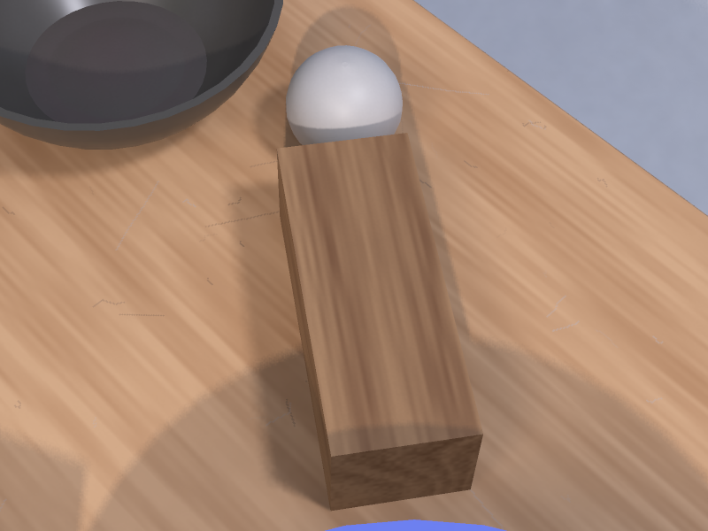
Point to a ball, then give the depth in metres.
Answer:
[342, 96], 0.419 metres

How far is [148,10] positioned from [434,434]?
21.8 cm

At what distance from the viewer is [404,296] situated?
0.376 metres

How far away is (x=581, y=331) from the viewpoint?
0.414 metres

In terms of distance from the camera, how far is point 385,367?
36.3 cm

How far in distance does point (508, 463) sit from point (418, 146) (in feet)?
0.408

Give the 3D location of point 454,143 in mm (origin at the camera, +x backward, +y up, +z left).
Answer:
(-456, 43, -36)

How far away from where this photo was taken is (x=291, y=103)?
0.429 meters

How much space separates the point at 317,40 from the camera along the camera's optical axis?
48.3 centimetres

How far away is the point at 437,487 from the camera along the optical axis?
376 millimetres

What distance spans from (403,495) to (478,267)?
87 millimetres

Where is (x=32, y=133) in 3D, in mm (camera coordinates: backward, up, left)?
(-411, 42, 103)

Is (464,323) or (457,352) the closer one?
(457,352)

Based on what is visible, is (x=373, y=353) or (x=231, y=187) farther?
(x=231, y=187)

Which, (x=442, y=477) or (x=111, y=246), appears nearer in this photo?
(x=442, y=477)

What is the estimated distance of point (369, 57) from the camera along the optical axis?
1.404 ft

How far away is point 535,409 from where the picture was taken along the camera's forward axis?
1.305ft

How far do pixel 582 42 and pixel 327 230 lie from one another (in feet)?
3.888
